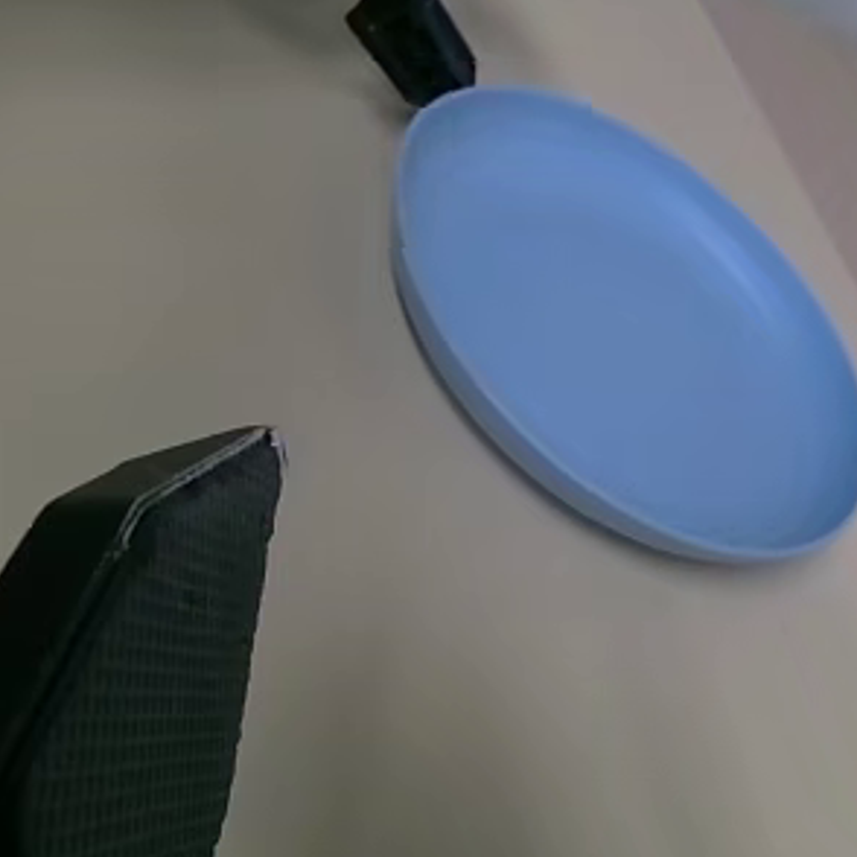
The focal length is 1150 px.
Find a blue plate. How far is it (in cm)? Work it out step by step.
Pixel: (587, 371)
Endpoints: (413, 122), (830, 538)
Apparent span = sqrt((830 - 413)^2 + (538 - 122)^2) = 589 px
Actual span: about 19.1 cm
Depth = focal length * actual span / apparent span = 1150 * 19.1 / 589 = 37.3 cm
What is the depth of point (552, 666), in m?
0.29
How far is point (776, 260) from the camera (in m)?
0.47
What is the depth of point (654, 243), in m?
0.44
